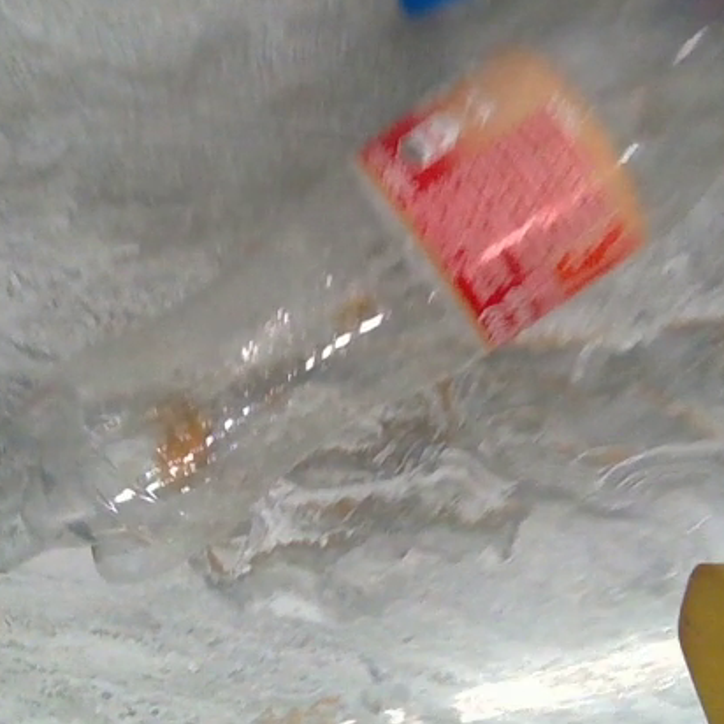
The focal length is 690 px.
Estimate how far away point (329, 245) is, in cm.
21.3
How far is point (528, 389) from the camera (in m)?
0.206
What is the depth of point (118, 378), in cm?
22.4
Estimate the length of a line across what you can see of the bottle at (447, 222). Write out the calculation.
Physical size ≈ 5.6 cm
Edge pixels: (382, 135), (524, 327)
Size in the image = √((524 - 382)² + (327 - 135)²) = 239 px
